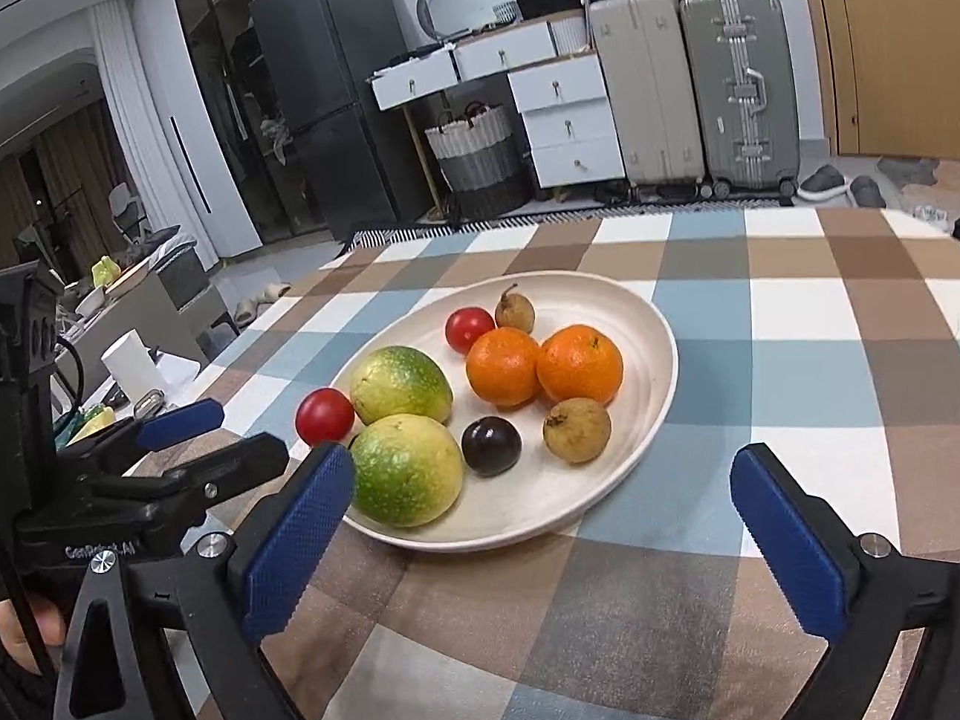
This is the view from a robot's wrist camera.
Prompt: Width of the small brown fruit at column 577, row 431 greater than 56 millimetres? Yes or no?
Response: no

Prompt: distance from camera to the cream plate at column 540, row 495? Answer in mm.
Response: approximately 186 millimetres

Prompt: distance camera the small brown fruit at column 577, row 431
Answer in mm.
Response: approximately 183 millimetres

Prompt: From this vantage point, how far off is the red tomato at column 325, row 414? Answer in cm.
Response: approximately 20.5 centimetres

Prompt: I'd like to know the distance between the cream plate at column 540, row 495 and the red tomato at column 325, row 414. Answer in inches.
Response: approximately 4.4 inches

